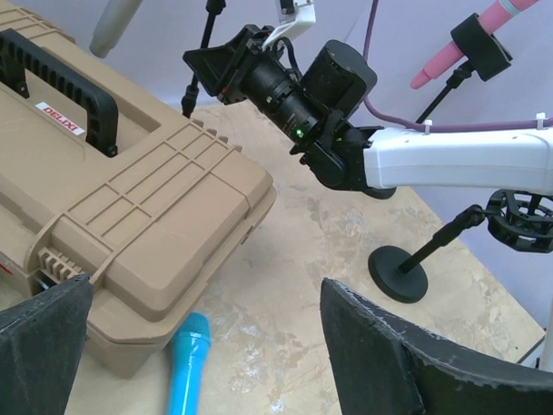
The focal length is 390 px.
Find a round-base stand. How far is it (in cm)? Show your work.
Location: (404, 286)
Edges: (374, 250), (421, 298)
Size in the image = √((421 - 374)² + (298 - 250)²) = 67 px
Real size ≈ 10.8 cm
Depth = focal length · real size / size in the image = 390 · 10.8 / 67 = 62.9 cm
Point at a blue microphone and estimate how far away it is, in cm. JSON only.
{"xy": [191, 342], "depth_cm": 45.6}
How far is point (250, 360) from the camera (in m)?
0.507
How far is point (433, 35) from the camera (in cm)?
77.9
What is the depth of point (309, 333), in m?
0.559
